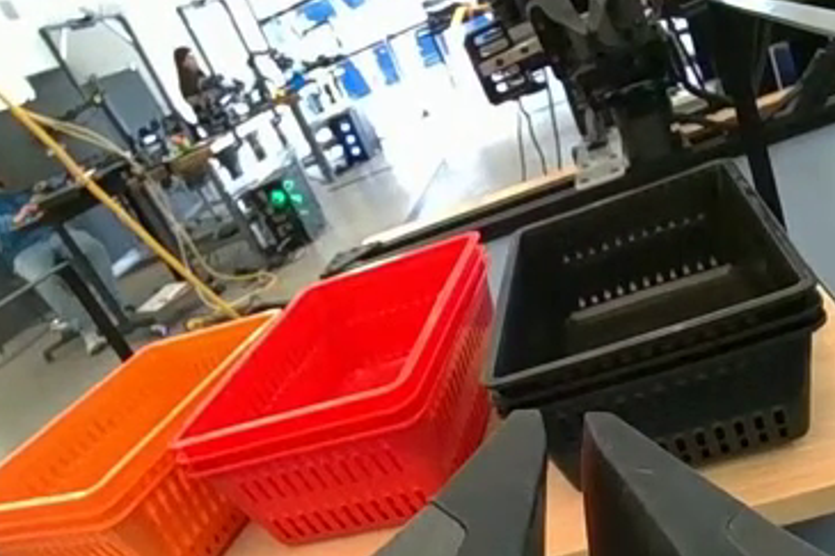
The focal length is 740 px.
Q1. Fingertips: closer than 30 cm to the red basket at pixel (332,431)? Answer in JSON.
A1. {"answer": true}

Q2. What move in the plane at right angles to the fingers makes the tool tip face the orange basket at pixel (88,511) head-on, in cm? Answer in JSON. Use signs: + is left and down.
A2. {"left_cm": 17.3, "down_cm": 11.5}

Q3. Where along the depth axis is the orange basket at pixel (88,511), counting from the camera, in cm? Answer in JSON.
A3. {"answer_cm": 29.3}

